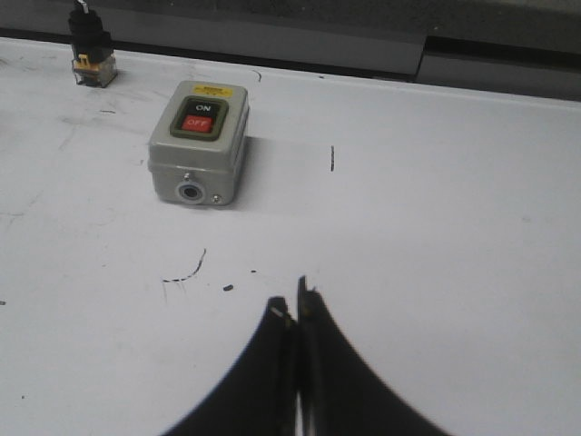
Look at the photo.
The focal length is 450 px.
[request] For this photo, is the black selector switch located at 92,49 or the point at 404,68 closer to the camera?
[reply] the black selector switch located at 92,49
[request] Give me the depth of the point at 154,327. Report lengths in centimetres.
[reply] 25.0 cm
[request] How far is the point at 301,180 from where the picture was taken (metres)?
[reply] 0.364 m
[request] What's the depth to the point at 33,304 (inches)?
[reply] 10.0 in
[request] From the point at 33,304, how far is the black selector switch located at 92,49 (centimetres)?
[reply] 26.4 cm
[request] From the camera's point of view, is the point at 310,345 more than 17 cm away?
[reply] no
